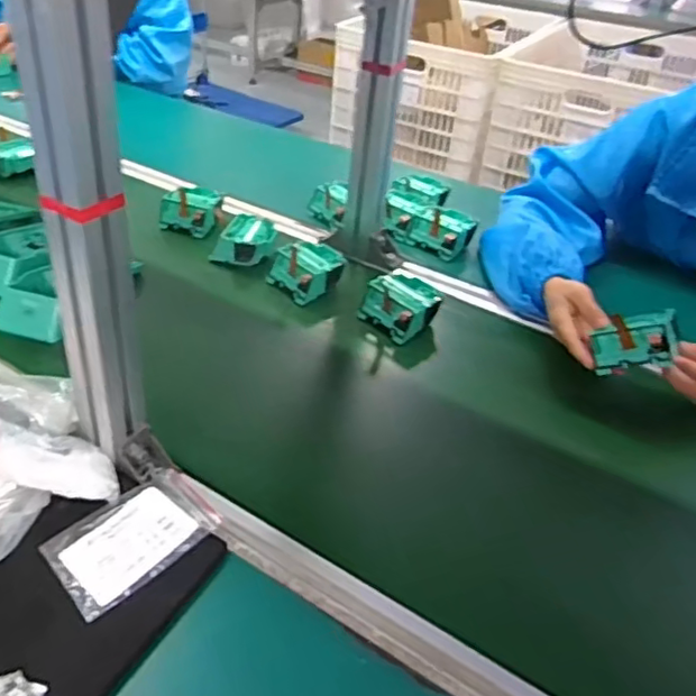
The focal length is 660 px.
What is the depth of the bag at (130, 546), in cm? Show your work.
Edge pixels: (62, 586), (200, 497)
Actual span ≈ 12.9 cm
Span in pixels = sqrt((200 - 62)^2 + (586 - 497)^2) = 164 px
Distance from the camera = focal length * actual span / span in pixels = 660 * 12.9 / 164 = 51.9 cm
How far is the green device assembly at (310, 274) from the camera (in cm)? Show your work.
Edge pixels: (332, 248), (292, 301)
Actual span ≈ 8.4 cm
Span in pixels = sqrt((332 - 292)^2 + (301 - 248)^2) = 66 px
Distance from the camera = focal length * actual span / span in pixels = 660 * 8.4 / 66 = 84.0 cm
